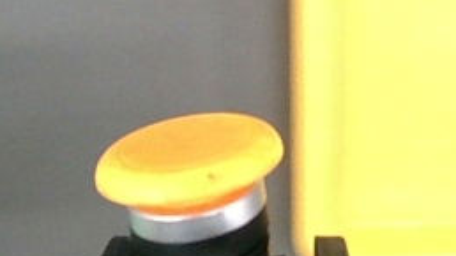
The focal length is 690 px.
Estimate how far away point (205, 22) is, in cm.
46.4
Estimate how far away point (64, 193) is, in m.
0.499
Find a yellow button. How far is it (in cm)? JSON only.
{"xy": [184, 165], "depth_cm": 14.0}
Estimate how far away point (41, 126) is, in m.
0.484
